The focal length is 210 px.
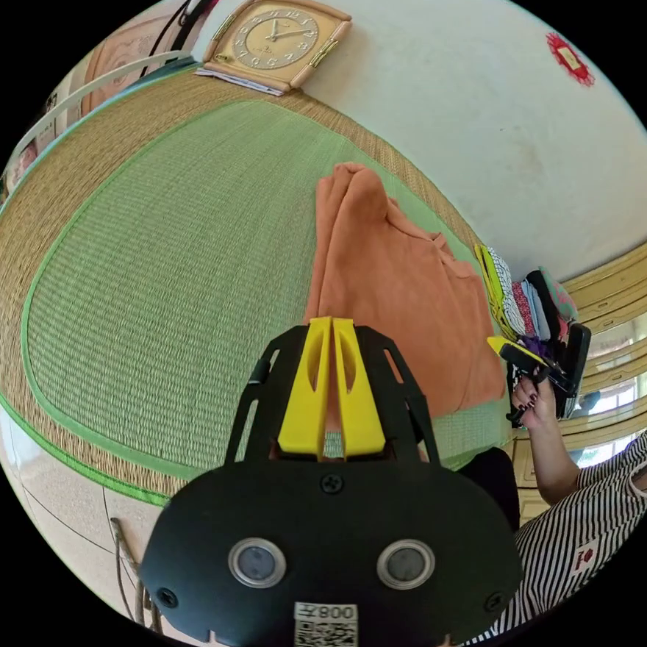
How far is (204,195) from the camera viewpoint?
0.21 metres

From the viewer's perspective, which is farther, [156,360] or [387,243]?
[387,243]

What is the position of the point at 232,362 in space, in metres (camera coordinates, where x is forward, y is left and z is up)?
(0.182, 0.086, -0.036)

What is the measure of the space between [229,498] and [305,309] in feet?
0.66

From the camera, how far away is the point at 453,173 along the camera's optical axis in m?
0.64

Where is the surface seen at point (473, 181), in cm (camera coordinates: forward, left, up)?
(63.4, -65.8, 63.4)

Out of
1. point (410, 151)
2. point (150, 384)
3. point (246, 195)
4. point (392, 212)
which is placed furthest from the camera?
point (410, 151)

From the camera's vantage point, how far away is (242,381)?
181 mm

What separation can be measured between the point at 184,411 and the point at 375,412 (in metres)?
0.17

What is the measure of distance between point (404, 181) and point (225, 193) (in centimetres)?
57.5

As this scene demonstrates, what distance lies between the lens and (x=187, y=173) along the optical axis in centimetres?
19.9

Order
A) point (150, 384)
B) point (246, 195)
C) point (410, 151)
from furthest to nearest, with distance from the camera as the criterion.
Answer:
point (410, 151) → point (246, 195) → point (150, 384)

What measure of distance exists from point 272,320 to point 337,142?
0.50m

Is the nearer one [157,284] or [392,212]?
[157,284]

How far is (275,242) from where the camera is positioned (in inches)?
9.51

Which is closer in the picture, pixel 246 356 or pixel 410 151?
pixel 246 356

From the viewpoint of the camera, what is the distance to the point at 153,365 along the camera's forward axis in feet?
0.47

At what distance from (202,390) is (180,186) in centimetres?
24.7

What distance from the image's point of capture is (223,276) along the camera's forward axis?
19.8cm

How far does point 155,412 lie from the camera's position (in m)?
0.13

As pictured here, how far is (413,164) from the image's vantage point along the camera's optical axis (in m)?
0.65

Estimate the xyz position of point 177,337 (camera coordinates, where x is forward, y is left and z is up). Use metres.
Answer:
(0.161, 0.133, -0.012)

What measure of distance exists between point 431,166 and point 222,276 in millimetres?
927
